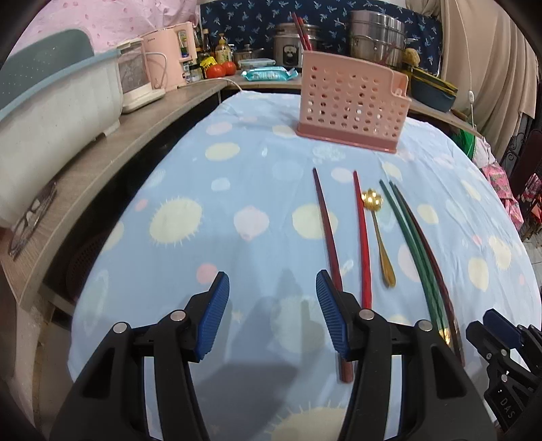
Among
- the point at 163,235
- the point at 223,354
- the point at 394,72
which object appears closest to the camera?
the point at 223,354

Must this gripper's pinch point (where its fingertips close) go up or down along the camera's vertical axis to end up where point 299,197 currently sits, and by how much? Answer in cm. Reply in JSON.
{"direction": "up", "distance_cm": 6.0}

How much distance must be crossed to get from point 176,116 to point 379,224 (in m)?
0.404

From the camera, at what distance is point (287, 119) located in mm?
378

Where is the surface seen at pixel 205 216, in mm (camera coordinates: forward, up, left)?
(210, 3, 69)

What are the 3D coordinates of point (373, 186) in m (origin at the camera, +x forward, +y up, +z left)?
(0.246, 0.044, -0.131)

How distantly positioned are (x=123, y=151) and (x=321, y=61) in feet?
1.046

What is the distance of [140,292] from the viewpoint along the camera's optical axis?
153 millimetres

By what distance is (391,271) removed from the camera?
16.3cm

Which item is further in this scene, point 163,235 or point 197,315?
point 163,235

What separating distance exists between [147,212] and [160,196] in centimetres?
2.7

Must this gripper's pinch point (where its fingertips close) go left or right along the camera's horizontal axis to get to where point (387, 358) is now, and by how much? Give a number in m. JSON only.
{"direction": "right", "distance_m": 0.039}

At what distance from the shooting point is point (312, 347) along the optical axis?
0.128 m

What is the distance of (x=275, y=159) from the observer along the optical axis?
28.0 cm

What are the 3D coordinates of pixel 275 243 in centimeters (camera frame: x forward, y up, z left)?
(18.9, -2.1, -0.4)

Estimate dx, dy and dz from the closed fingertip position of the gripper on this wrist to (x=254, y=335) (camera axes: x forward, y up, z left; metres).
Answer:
(0.004, -0.049, 0.012)

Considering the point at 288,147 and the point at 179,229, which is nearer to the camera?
the point at 179,229

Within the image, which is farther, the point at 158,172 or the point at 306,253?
the point at 158,172

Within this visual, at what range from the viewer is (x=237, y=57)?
86.6cm

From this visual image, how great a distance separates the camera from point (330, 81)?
9.90 inches

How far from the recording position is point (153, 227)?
0.660ft

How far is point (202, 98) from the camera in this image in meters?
0.436

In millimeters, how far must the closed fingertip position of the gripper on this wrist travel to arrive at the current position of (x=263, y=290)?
36

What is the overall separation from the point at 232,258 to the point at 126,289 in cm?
11.1

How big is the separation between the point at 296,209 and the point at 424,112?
0.746m

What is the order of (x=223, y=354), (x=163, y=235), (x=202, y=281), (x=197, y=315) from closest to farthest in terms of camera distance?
(x=197, y=315)
(x=223, y=354)
(x=202, y=281)
(x=163, y=235)

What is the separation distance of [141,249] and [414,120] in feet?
2.411
